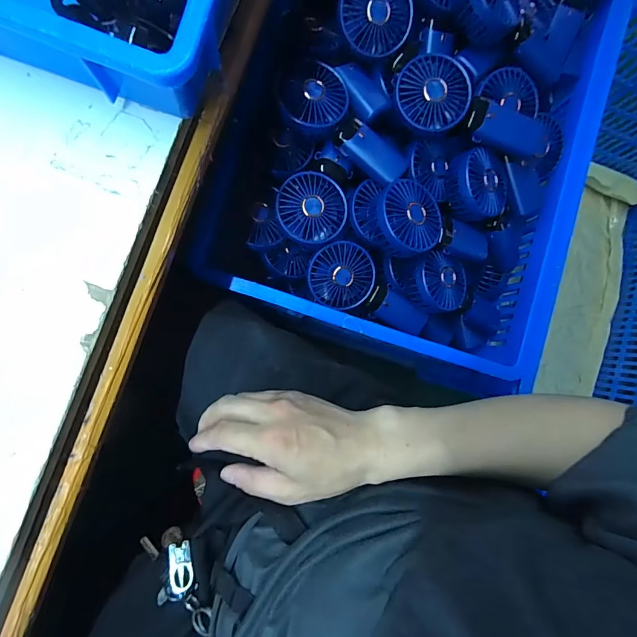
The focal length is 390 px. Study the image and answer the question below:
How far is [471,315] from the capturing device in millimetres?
601

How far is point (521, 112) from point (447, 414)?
1.371 ft

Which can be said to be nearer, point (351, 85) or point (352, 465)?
point (352, 465)

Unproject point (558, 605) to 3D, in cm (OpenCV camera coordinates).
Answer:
(11.1, 13.4, 18.0)

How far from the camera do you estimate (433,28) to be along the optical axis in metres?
0.51

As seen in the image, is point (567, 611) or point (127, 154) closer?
point (567, 611)

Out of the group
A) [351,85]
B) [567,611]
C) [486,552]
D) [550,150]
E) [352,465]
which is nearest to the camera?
[567,611]

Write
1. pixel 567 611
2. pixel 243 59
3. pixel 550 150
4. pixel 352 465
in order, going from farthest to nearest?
pixel 550 150, pixel 243 59, pixel 352 465, pixel 567 611

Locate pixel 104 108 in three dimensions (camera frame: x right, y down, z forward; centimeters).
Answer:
(-16.3, -16.0, 29.5)

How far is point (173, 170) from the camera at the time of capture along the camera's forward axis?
1.027ft

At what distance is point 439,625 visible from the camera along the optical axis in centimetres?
21.3

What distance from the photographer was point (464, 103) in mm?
457

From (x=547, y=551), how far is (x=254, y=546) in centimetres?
26.2

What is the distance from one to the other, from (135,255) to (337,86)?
327mm

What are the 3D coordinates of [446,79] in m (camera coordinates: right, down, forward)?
(0.151, -0.281, 0.456)

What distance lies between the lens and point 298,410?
0.30 m

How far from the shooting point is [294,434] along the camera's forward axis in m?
0.28

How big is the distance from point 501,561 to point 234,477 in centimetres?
19.2

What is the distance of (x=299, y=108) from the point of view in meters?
0.45

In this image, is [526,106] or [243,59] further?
[526,106]

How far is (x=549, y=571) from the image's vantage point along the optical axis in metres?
0.20

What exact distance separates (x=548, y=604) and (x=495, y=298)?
0.48 m

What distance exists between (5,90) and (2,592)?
368 millimetres
